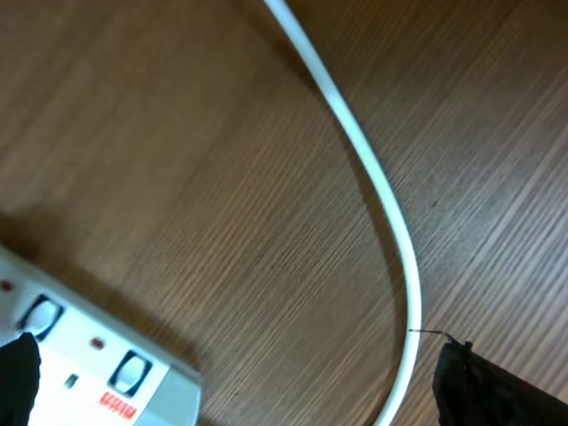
The spot at <8, 219> has a depth from the camera of 208 mm.
The spot at <380, 313> has a depth from the camera of 259 mm.
The spot at <413, 232> has a depth from the camera of 258 mm.
The spot at <266, 232> has a depth from the camera of 239 mm.
The spot at <441, 102> has a depth from the camera of 254 mm.
The spot at <410, 211> has a depth from the camera of 257 mm.
Looking through the camera, the spot at <301, 321> is about 248 mm away.
distance from the spot at <413, 232> to the spot at <380, 313> is roughly 53 mm
